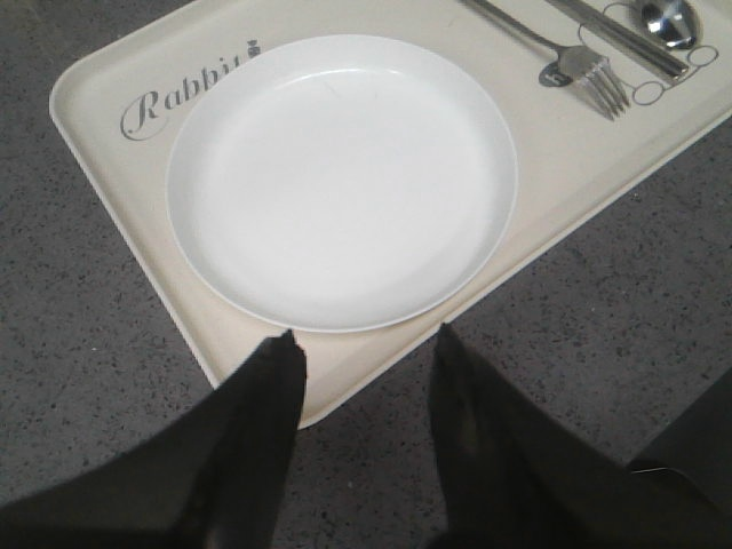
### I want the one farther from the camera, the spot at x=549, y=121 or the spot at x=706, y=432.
The farther one is the spot at x=549, y=121.

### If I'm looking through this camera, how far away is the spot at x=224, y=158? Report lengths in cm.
I'd estimate 32.2 centimetres.

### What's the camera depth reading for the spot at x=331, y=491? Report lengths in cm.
24.8 centimetres from the camera.

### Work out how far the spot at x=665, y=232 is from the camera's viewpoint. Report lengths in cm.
The camera is 29.4 centimetres from the spot at x=665, y=232.

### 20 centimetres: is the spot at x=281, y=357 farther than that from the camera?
nope

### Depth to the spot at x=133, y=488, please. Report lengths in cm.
Close to 6.6 centimetres.

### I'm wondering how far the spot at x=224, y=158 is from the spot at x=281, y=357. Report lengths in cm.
Approximately 23.5 centimetres.

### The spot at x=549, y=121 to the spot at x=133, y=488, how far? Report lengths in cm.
Just about 31.0 centimetres.

